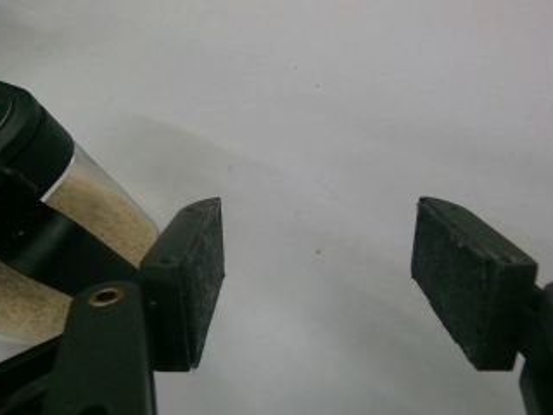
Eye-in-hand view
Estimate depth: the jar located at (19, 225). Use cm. 10.3
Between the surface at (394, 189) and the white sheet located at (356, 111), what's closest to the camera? surface at (394, 189)
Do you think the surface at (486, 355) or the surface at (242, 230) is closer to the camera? surface at (486, 355)
